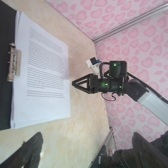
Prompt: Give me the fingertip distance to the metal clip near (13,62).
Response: 262 millimeters

